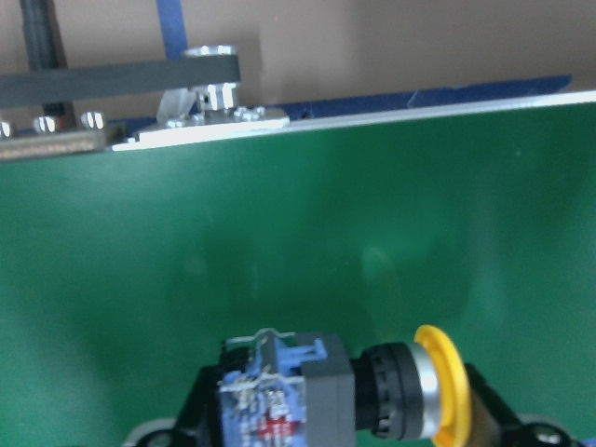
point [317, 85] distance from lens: 20.1 cm
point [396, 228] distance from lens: 14.9 cm
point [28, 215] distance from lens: 13.5 cm
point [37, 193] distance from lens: 13.3 cm
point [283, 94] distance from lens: 20.1 cm
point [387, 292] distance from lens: 15.6 cm
